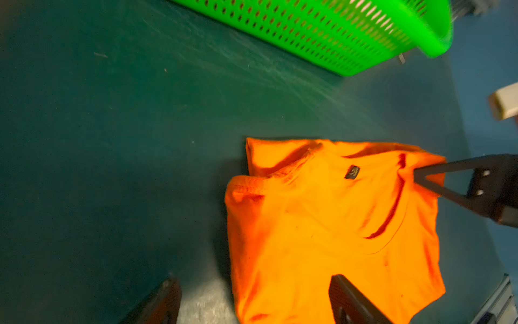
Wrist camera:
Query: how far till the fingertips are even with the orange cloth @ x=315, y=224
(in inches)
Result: It's 2.8 in.
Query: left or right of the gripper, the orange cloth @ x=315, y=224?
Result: Confirmed: right.
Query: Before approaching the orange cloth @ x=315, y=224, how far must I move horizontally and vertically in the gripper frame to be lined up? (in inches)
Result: You'd move 2.2 in to the right and 1.5 in down.
